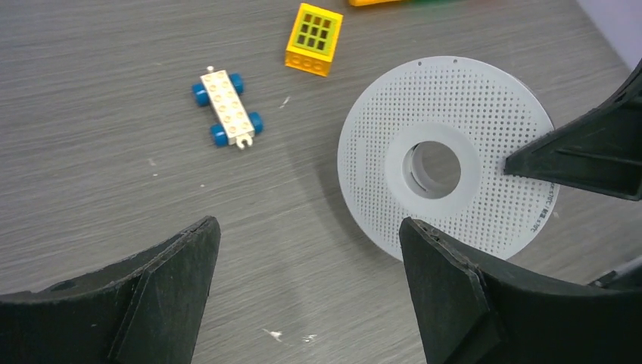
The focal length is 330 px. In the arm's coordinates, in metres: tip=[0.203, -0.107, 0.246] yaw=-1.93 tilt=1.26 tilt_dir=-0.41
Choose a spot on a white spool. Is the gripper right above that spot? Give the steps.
White spool: pixel (447, 100)
Spot straight below the gripper: (281, 278)
Gap right in the image ~ 0.121 m
Gap up in the image ~ 0.127 m
Image right, in the arm's axes = (cos(yaw), sin(yaw)) = (cos(-1.93), sin(-1.93)) = (-0.352, -0.936)
Image up, in the arm's axes = (-sin(yaw), cos(yaw)) = (0.936, -0.352)
Move = gap right * image right + gap up * image up = 0.121 * (-0.352, -0.936) + 0.127 * (0.936, -0.352) = (0.076, -0.158) m
New position = tip + move = (0.203, -0.107) + (0.076, -0.158) = (0.279, -0.265) m
Distance to move = sqrt(0.076**2 + (-0.158)**2) = 0.175 m
Lined up (within 0.02 m)? 0.175 >= 0.02, so no
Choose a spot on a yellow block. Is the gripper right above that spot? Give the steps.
Yellow block: pixel (310, 48)
Spot straight below the gripper: (281, 278)
Gap right in the image ~ 0.024 m
Gap up in the image ~ 0.302 m
Image right, in the arm's axes = (cos(yaw), sin(yaw)) = (cos(-1.93), sin(-1.93)) = (-0.352, -0.936)
Image up, in the arm's axes = (-sin(yaw), cos(yaw)) = (0.936, -0.352)
Move = gap right * image right + gap up * image up = 0.024 * (-0.352, -0.936) + 0.302 * (0.936, -0.352) = (0.274, -0.129) m
New position = tip + move = (0.203, -0.107) + (0.274, -0.129) = (0.477, -0.236) m
Distance to move = sqrt(0.274**2 + (-0.129)**2) = 0.303 m
Lined up (within 0.02 m)? 0.303 >= 0.02, so no
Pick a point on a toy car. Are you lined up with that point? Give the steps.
Toy car: pixel (217, 91)
Spot straight below the gripper: (281, 278)
Gap right in the image ~ -0.091 m
Gap up in the image ~ 0.219 m
Image right, in the arm's axes = (cos(yaw), sin(yaw)) = (cos(-1.93), sin(-1.93)) = (-0.352, -0.936)
Image up, in the arm's axes = (-sin(yaw), cos(yaw)) = (0.936, -0.352)
Move = gap right * image right + gap up * image up = -0.091 * (-0.352, -0.936) + 0.219 * (0.936, -0.352) = (0.237, 0.008) m
New position = tip + move = (0.203, -0.107) + (0.237, 0.008) = (0.440, -0.099) m
Distance to move = sqrt(0.237**2 + 0.008**2) = 0.237 m
Lined up (within 0.02 m)? 0.237 >= 0.02, so no
